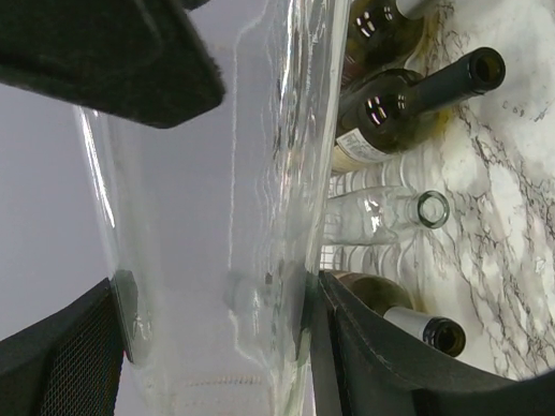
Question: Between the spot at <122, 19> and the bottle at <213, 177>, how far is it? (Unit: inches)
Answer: About 1.5 inches apart.

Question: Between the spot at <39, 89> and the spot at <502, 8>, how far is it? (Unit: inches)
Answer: About 15.2 inches apart.

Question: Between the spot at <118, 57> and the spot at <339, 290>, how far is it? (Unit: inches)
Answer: About 3.3 inches apart.

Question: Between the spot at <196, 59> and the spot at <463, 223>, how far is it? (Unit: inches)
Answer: About 14.3 inches apart.

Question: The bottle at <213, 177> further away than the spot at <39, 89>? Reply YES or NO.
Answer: YES

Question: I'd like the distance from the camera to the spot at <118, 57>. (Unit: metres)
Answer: Roughly 0.064 metres from the viewpoint.

